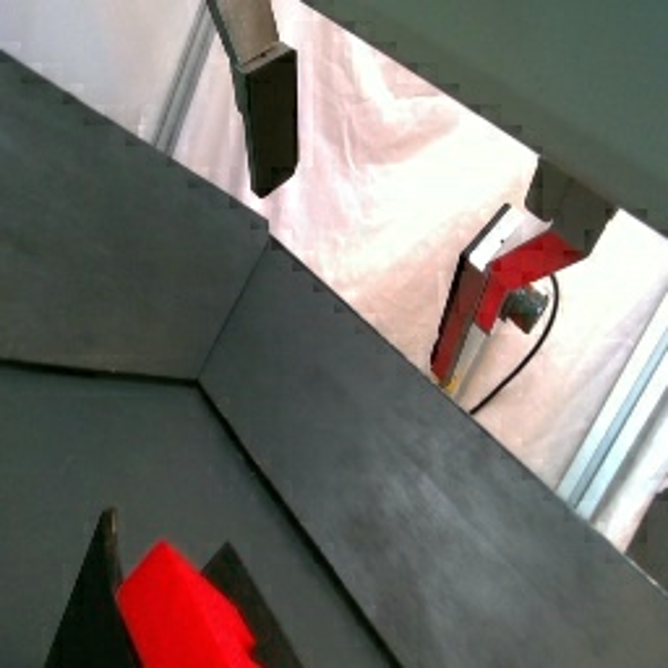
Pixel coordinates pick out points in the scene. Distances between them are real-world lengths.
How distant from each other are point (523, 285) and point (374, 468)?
1.117ft

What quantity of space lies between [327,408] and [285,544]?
125 mm

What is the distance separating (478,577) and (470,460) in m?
0.091

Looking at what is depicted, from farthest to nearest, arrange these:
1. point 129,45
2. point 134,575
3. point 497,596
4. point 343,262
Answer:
1. point 129,45
2. point 343,262
3. point 497,596
4. point 134,575

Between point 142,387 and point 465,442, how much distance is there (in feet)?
1.135

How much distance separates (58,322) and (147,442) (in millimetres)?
113

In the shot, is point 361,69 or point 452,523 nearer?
point 452,523

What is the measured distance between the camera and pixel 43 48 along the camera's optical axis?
0.761 meters

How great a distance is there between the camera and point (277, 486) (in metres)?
0.411

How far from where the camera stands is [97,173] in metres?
0.411

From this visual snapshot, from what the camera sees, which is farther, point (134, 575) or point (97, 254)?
point (97, 254)

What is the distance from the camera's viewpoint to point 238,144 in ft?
2.747

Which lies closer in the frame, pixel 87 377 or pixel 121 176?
pixel 87 377

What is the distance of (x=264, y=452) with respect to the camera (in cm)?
43.3

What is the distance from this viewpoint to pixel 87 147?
405 mm

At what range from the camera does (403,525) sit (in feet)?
1.275

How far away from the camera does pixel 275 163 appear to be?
0.153m

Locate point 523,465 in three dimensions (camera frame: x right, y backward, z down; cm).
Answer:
(20.6, -42.4, 10.1)

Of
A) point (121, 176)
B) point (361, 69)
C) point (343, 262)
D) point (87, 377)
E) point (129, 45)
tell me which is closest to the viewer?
point (87, 377)

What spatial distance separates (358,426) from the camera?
44.8cm

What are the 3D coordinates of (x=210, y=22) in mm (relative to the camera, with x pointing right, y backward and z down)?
(-259, -905, -528)

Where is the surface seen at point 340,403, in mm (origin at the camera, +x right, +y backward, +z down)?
(16, -464, 56)
